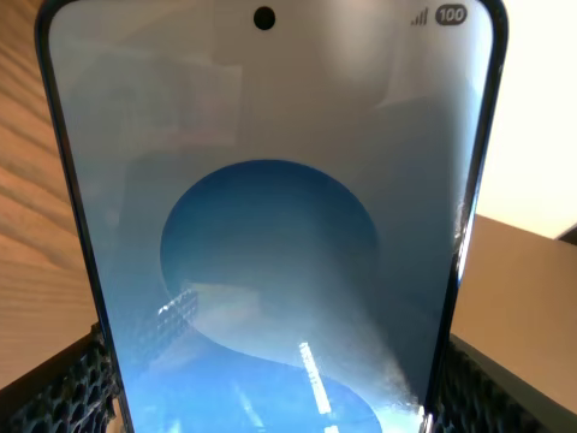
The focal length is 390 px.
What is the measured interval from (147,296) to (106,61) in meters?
0.047

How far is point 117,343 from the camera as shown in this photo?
0.087 metres

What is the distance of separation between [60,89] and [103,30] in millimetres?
13

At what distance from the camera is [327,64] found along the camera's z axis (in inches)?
2.50

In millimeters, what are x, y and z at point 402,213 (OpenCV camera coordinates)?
(21, -1, 73)

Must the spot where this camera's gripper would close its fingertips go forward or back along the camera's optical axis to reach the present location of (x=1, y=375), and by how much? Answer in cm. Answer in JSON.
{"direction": "forward", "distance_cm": 12.7}

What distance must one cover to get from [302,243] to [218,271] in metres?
0.018

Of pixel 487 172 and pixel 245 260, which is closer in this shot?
pixel 245 260

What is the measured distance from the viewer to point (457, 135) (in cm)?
6.7

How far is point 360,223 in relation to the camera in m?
0.074

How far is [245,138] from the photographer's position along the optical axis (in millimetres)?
69

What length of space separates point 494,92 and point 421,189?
0.019 meters

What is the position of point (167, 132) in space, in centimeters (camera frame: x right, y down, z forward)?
(-2.2, -1.5, 6.9)

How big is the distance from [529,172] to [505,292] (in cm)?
30.2

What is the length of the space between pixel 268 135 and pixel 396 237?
0.031 m

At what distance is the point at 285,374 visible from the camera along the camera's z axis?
0.090 meters

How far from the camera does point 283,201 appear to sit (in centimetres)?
7.3

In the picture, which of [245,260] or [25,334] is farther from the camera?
[25,334]

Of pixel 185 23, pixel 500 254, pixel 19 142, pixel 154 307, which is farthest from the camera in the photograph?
pixel 500 254

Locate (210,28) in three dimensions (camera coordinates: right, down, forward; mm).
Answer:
(-12, -30, 62)

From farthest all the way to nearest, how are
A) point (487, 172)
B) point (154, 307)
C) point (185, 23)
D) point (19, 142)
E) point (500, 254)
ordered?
point (500, 254), point (487, 172), point (19, 142), point (154, 307), point (185, 23)

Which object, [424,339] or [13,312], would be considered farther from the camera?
[13,312]

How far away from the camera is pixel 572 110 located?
442 mm

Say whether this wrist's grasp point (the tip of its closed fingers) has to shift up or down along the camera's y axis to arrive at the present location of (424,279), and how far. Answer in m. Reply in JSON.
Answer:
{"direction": "up", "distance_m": 0.021}

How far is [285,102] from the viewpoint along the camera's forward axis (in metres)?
0.066

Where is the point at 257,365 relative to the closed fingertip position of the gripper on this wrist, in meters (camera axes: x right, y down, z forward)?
(-0.003, 0.000, -0.006)

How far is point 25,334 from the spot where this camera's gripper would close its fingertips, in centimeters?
20.5
